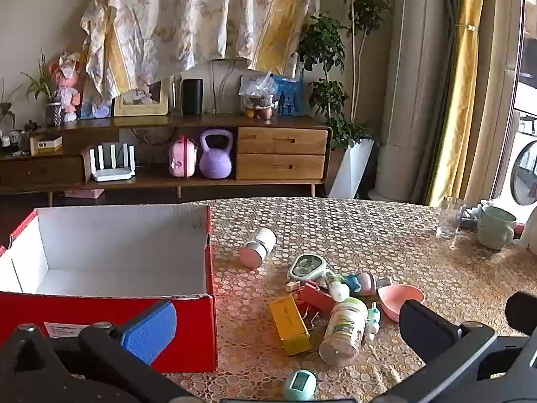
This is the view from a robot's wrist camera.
To make the red clip as far from the camera as the green mug, which way would the red clip need to move, toward the camera or away from the camera? Answer: away from the camera
In top-left-origin pixel coordinates, would checking whether the y of the pink-capped jar is below the y of the teal timer numerically return true? Answer: yes
Bucketing x into two bins where bin 0 is the right half, which does the green mug fall in, column 1 or column 0? Answer: column 0
If paper is unrolled rightward across the image from beyond both, which of the green mug or the teal timer vanishes under it second? Answer: the green mug
Switching sharp focus from the teal timer to the pink-capped jar, should the focus distance move farther or nearer? Answer: farther
